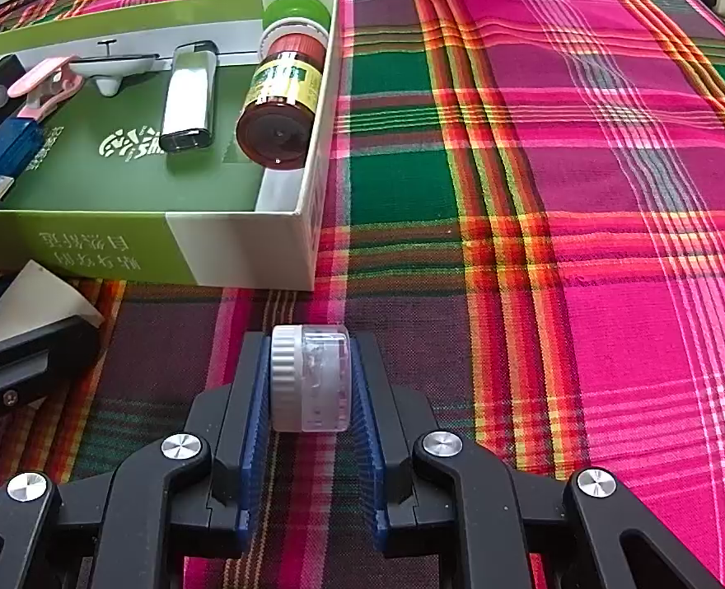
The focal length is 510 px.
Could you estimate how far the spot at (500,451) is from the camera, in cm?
~12.2 cm.
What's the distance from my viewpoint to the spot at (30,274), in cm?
~13.6 cm.
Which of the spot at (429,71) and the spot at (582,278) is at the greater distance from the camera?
The spot at (429,71).
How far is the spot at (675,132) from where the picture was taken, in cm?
~17.8 cm.
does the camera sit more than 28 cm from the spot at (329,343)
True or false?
False.
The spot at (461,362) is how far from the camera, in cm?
~13.7 cm.
